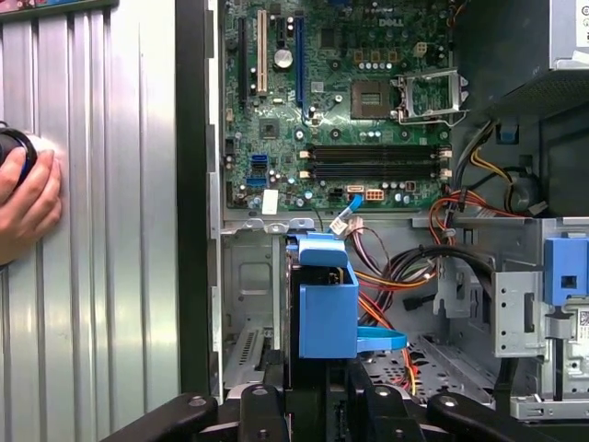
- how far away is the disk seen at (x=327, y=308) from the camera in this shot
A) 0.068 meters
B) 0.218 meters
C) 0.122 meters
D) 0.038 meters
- C
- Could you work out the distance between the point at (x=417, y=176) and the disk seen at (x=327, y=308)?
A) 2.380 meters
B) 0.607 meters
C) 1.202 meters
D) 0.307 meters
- D
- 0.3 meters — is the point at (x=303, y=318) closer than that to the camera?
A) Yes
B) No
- A
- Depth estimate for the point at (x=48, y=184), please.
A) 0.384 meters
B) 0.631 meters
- A
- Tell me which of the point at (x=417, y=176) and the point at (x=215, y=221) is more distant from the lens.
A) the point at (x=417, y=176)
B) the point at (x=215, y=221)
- A
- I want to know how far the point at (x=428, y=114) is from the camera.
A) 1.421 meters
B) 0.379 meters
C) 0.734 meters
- B
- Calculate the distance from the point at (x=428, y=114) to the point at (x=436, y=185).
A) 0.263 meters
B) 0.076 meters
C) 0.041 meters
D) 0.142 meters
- B
